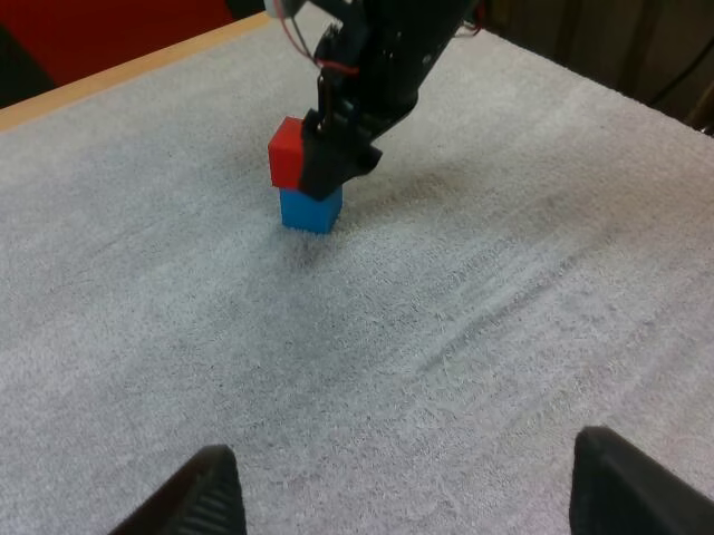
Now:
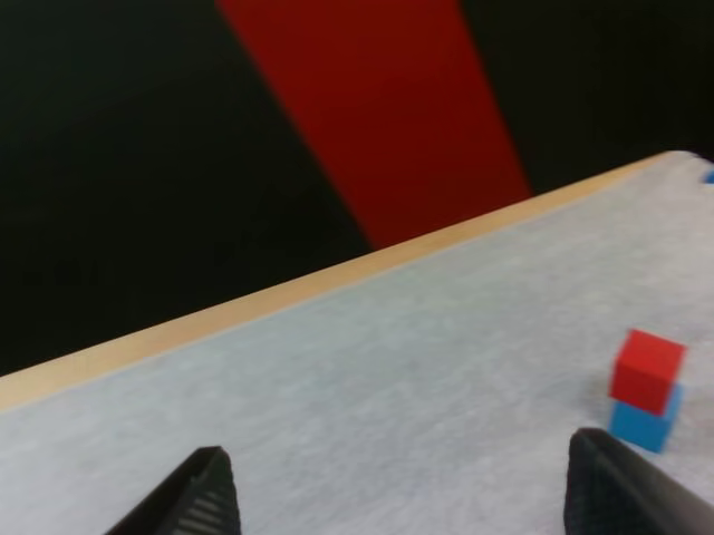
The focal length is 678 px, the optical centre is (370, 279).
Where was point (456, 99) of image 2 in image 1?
out of view
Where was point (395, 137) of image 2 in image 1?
out of view
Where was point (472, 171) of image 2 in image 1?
[179, 18]
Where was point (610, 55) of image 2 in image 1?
out of view
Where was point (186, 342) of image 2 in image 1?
out of view
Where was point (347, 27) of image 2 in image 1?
out of view
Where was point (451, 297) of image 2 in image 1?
[132, 125]
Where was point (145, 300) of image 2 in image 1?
out of view
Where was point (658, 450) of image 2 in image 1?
[328, 231]
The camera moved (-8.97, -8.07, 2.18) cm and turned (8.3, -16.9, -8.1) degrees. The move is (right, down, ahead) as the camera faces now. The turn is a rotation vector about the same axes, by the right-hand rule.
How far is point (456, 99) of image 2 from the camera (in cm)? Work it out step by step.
Same point in image 1: out of view, so can't triangulate
Depth by eye ≈ 104.0 cm
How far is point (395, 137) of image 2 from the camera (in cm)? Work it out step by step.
Same point in image 1: out of view, so can't triangulate
Depth by eye ≈ 103.0 cm
